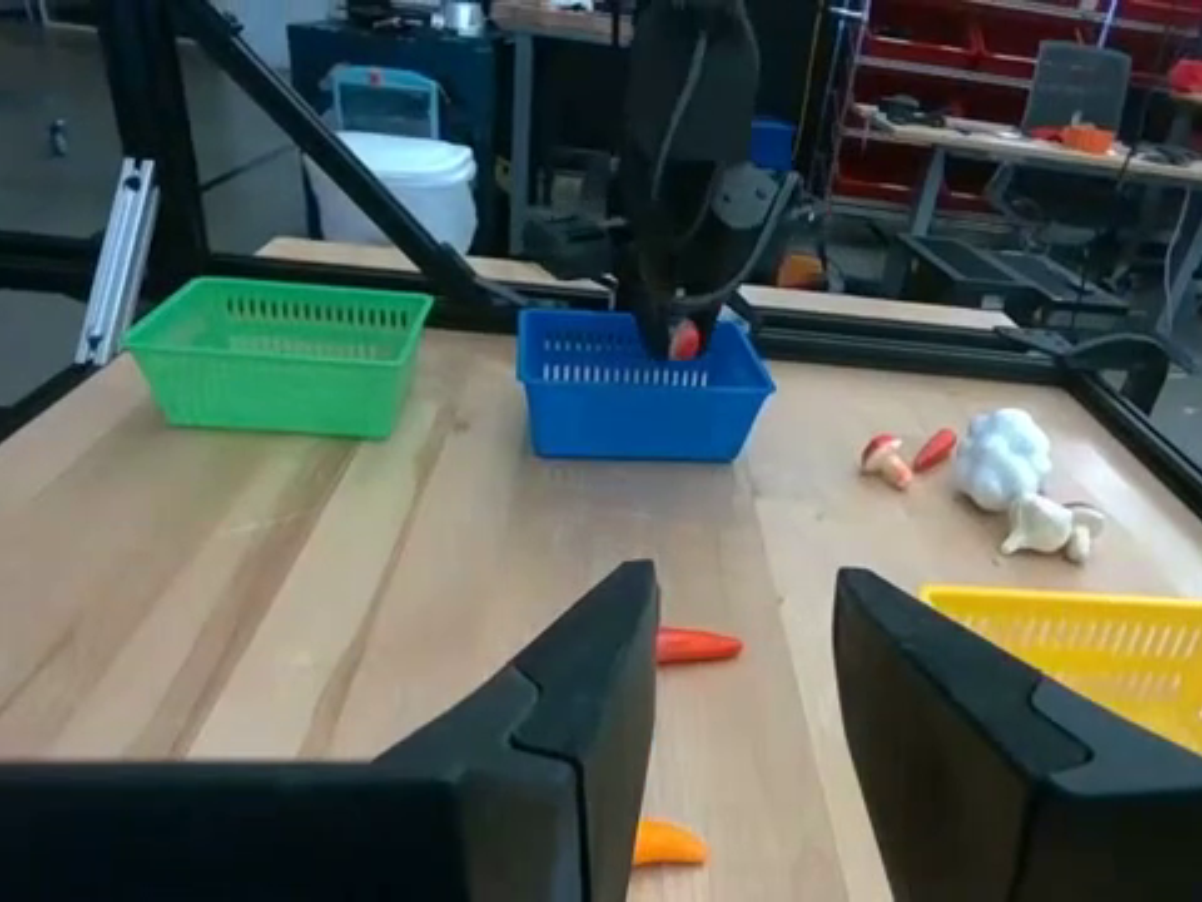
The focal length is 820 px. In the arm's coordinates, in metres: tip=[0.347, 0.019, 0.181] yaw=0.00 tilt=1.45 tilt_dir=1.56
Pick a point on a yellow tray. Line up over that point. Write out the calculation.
Yellow tray: pixel (1180, 662)
Going straight down, the gripper lands: below the picture
Gap right in the picture ≈ 0.224 m
Gap up in the picture ≈ 0.182 m
Picture right, in the arm's axes = (cos(yaw), sin(yaw)) = (cos(0.00), sin(0.00)) = (1.000, 0.000)
Picture up, in the arm's axes = (-sin(yaw), cos(yaw)) = (0.000, 1.000)
Move = gap right · picture right + gap up · picture up = 0.224 · (1.000, 0.000) + 0.182 · (0.000, 1.000) = (0.224, 0.182) m
New position = tip + move = (0.347, 0.019) + (0.224, 0.182) = (0.571, 0.201) m
Length of the move = √(0.224² + 0.182²) = 0.289 m
Lined up already (within 0.02 m)? 0.289 ≥ 0.02, so no
